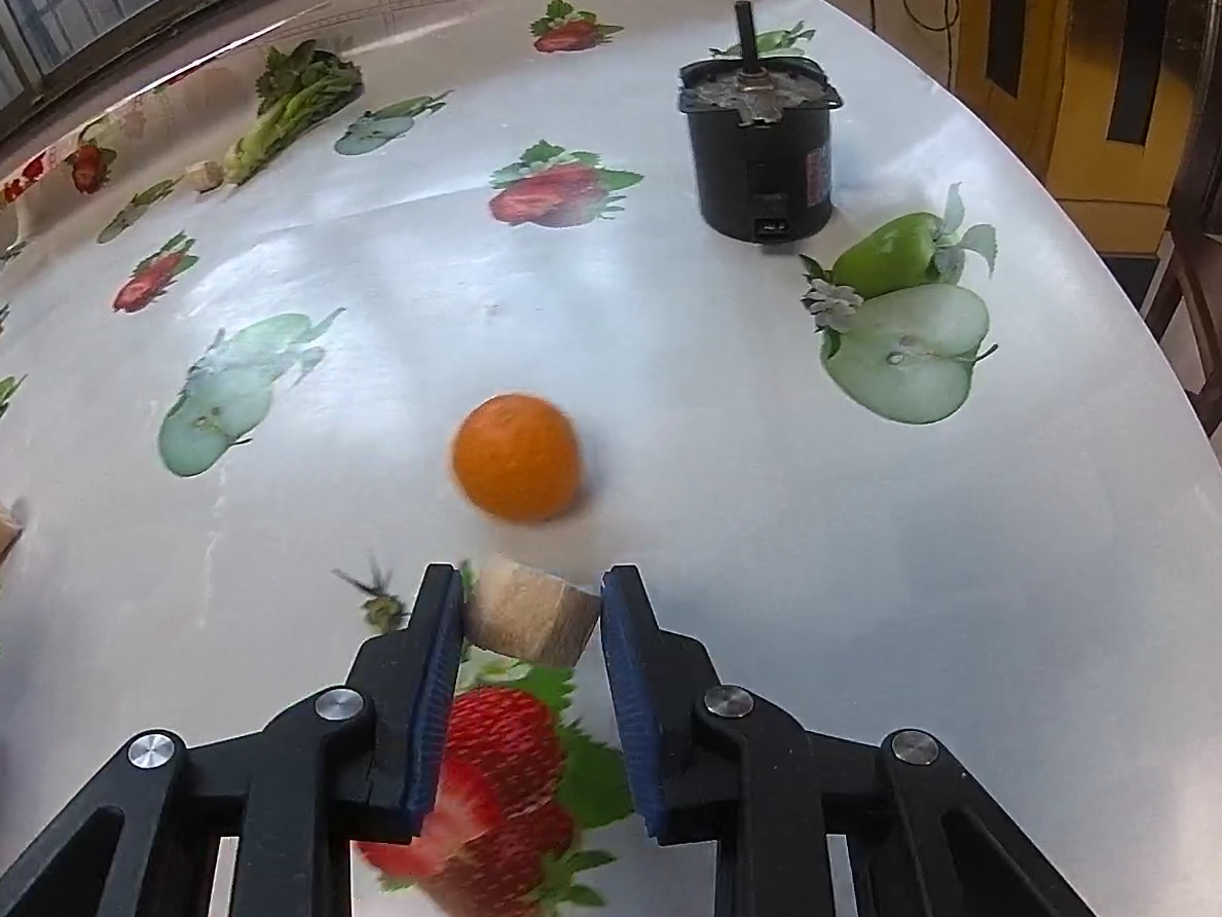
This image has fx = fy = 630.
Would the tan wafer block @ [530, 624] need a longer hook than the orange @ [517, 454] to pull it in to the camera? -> no
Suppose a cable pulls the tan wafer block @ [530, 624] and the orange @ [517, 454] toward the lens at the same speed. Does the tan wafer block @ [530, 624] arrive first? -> yes
